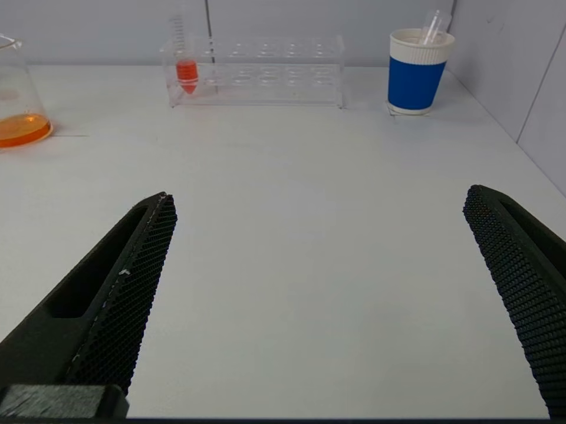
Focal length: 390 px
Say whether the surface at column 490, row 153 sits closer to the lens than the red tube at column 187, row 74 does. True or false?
True.
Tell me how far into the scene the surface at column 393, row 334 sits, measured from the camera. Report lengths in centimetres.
~24.4 cm.
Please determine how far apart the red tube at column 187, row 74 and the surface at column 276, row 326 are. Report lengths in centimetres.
~39.0 cm.
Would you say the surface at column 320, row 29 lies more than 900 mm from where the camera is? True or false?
False.
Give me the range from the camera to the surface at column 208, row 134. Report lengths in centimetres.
~46.3 cm.
